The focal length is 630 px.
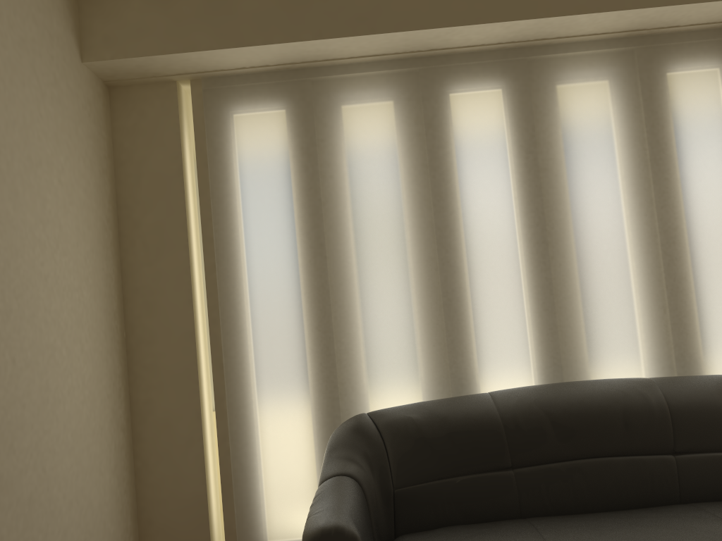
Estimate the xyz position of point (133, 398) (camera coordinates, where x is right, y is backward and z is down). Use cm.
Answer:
(-112, -309, 63)

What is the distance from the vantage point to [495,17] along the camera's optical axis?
114 inches

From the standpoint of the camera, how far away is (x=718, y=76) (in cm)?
314

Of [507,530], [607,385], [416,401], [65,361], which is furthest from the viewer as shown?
[416,401]

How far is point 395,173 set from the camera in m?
3.13

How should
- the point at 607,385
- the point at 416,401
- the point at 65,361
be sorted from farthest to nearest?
the point at 416,401 > the point at 607,385 > the point at 65,361

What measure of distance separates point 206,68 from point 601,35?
1.97 m

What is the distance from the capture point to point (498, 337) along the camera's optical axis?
3068 mm

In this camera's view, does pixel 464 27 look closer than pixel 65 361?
No

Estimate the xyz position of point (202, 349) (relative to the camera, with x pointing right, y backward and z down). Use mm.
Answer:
(-815, -3206, 403)

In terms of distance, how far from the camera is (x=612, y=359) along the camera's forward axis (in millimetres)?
3052

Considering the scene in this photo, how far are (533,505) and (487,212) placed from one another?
137 centimetres

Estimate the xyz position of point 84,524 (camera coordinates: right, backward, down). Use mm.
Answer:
(-1113, -2522, 1025)

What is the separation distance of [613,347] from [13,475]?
8.53 feet

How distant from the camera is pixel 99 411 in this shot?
2751mm

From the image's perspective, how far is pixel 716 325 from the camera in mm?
3055

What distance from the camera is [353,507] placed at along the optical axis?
227cm

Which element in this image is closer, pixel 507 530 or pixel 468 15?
pixel 507 530

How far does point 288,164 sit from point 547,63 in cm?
140

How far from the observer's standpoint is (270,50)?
2.95 metres

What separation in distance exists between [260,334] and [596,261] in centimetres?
170

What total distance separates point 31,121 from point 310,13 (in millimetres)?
1305

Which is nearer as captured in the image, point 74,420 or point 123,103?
point 74,420
